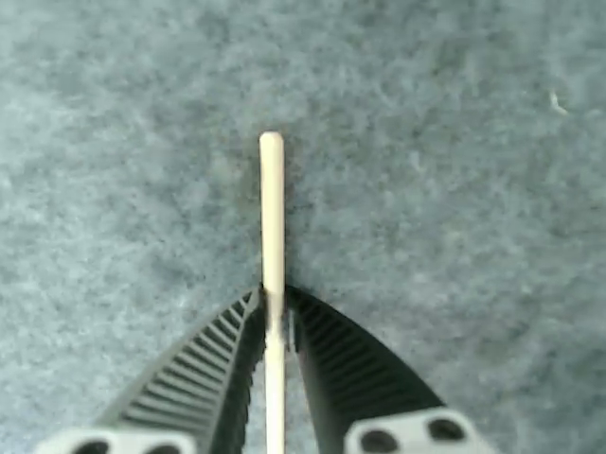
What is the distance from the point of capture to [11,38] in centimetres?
9.4

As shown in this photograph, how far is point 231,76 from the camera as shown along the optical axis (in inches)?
3.83

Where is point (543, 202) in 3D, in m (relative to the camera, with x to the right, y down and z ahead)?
(0.062, -0.006, 0.110)

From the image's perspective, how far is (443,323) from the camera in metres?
0.124

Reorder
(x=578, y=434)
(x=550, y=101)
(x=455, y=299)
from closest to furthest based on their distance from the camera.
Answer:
(x=550, y=101)
(x=455, y=299)
(x=578, y=434)

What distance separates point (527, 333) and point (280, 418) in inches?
3.09

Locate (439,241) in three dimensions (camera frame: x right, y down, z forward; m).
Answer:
(0.037, 0.004, 0.114)

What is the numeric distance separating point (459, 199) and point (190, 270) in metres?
0.073

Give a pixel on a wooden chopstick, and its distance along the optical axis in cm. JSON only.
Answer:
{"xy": [272, 218], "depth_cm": 10.8}

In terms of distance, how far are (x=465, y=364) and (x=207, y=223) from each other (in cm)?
8.8

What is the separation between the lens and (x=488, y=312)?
12.3 centimetres

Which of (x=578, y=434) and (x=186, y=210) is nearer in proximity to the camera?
(x=186, y=210)

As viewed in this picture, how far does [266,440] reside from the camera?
142 millimetres

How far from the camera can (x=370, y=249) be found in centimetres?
11.5

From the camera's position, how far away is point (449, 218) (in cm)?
11.1

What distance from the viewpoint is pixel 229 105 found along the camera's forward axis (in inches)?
3.93

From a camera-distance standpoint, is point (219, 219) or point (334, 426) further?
point (219, 219)

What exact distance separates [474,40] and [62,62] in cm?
9.2
